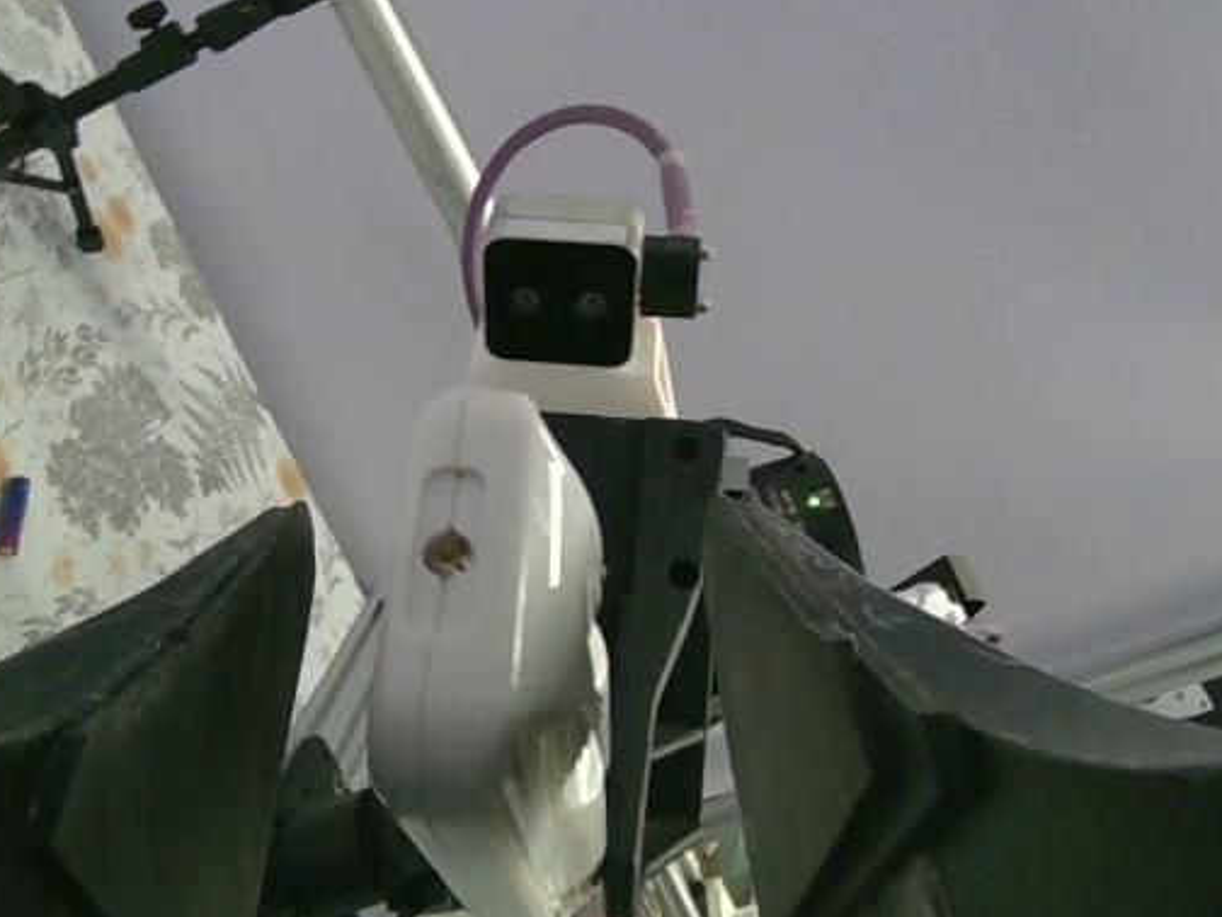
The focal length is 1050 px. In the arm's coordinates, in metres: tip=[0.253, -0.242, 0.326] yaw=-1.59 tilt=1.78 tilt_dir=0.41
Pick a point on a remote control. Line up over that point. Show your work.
Remote control: pixel (493, 695)
Going straight down, the gripper lands: left of the image
Error right in the image ≈ -0.004 m
Error up in the image ≈ -0.041 m
Image right, in the arm's axes = (cos(yaw), sin(yaw)) = (cos(-1.59), sin(-1.59)) = (-0.019, -1.000)
Image up, in the arm's axes = (-sin(yaw), cos(yaw)) = (1.000, -0.019)
Move = error right × image right + error up × image up = -0.004 × (-0.019, -1.000) + (-0.041) × (1.000, -0.019) = (-0.041, 0.005) m
Goal = tip + move = (0.253, -0.242) + (-0.041, 0.005) = (0.212, -0.237) m
Distance to move = √((-0.041)² + 0.005²) = 0.041 m
Already lined up (within 0.02 m)? 0.041 ≥ 0.02, so no
